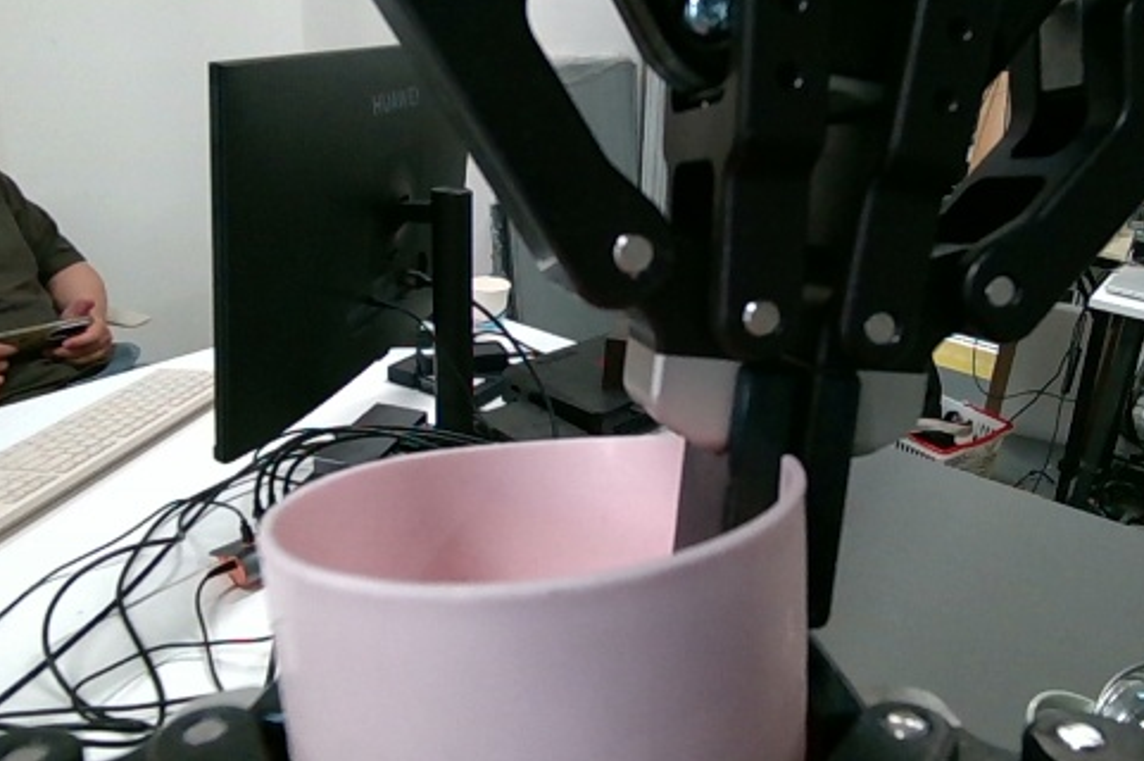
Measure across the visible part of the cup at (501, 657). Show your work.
Actual span ≈ 6.0 cm
Edges: (279, 657), (805, 657)
Span in the image = 805 - 279 = 526 px
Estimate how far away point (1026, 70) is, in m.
0.158
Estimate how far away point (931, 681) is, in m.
0.775
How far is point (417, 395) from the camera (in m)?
1.227
